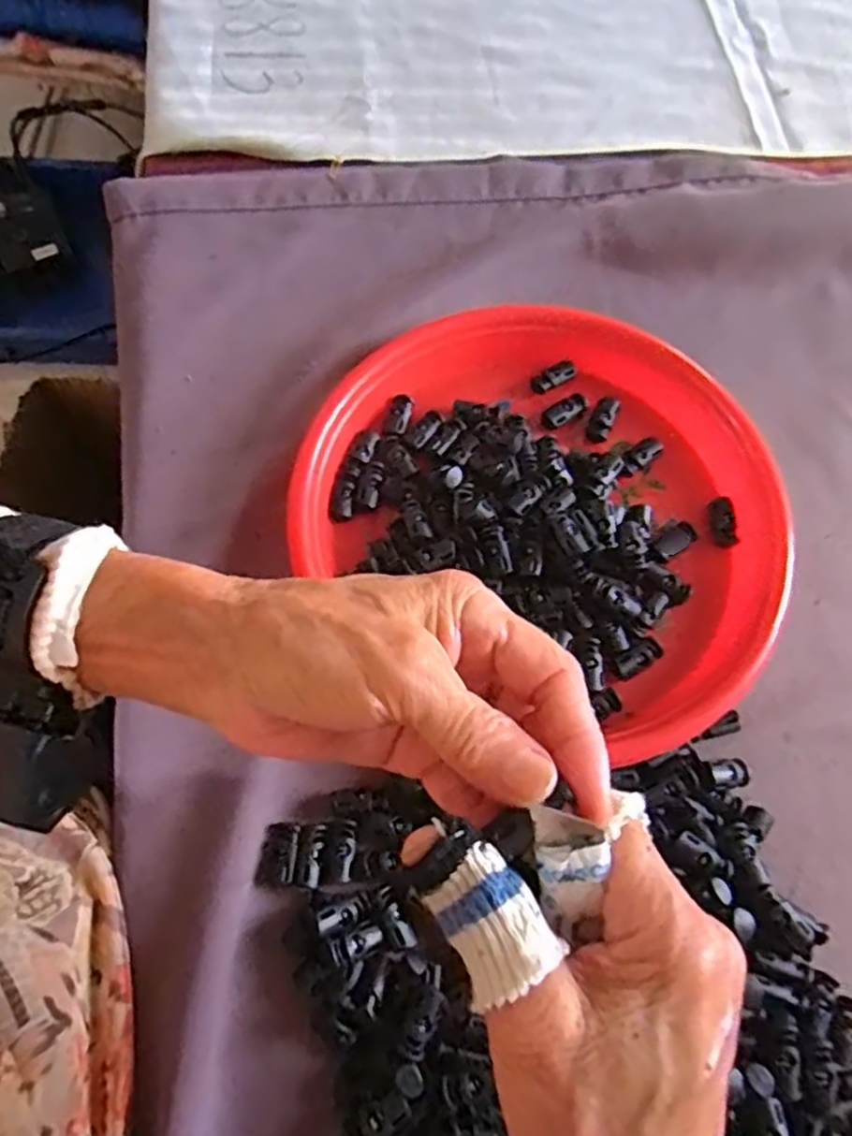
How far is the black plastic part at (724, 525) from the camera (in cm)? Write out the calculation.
Endpoints: (719, 496), (723, 548)
True size ≈ 2.9 cm
Size in the image = √((723 - 719)² + (548 - 496)²) = 52 px
Focal length ≈ 730 px
Distance from the camera = focal length · true size / size in the image = 730 · 2.9 / 52 = 40.7 cm
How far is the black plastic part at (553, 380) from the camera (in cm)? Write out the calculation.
Endpoints: (530, 387), (575, 367)
True size ≈ 2.9 cm
Size in the image = √((575 - 530)² + (387 - 367)²) = 49 px
Distance from the camera = focal length · true size / size in the image = 730 · 2.9 / 49 = 43.2 cm
